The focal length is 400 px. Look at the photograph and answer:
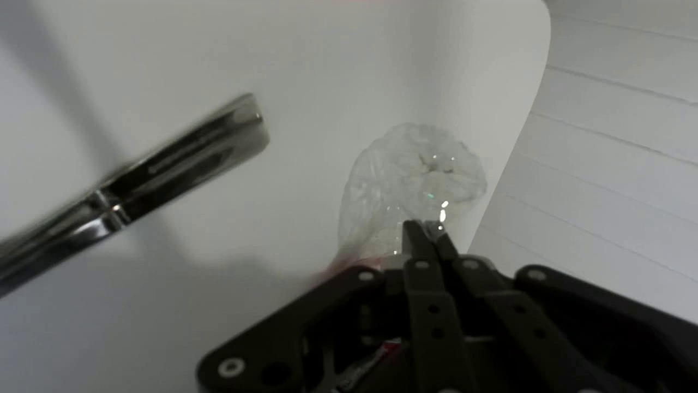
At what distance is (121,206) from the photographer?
0.123 metres

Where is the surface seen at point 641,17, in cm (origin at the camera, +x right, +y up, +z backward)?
(48.3, 30.3, -66.8)

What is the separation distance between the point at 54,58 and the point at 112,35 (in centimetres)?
1.4

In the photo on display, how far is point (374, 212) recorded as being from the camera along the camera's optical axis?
0.694 ft

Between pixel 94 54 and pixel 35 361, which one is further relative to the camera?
pixel 35 361

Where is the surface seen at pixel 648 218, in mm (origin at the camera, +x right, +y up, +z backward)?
(536, -35, -724)

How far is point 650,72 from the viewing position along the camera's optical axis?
26.67 inches

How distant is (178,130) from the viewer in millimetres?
126

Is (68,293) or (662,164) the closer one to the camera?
(68,293)

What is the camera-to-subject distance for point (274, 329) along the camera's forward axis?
95 millimetres

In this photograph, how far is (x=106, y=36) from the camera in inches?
3.94

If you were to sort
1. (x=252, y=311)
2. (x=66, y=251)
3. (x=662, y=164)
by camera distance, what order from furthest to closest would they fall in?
(x=662, y=164) > (x=252, y=311) > (x=66, y=251)

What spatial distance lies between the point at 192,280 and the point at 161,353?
0.115 feet

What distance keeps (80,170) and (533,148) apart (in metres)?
0.840

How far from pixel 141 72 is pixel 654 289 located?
0.902 meters

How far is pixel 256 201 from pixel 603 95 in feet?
2.531

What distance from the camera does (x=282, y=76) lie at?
0.146 metres

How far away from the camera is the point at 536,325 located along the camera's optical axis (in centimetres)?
9.1

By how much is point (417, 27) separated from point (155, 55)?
125mm

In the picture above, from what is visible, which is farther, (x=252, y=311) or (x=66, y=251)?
(x=252, y=311)

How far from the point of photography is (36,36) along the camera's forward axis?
9.0 cm

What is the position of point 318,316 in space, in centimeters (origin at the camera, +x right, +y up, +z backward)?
(-0.8, -2.9, -10.0)

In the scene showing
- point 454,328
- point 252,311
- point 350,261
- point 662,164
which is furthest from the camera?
point 662,164
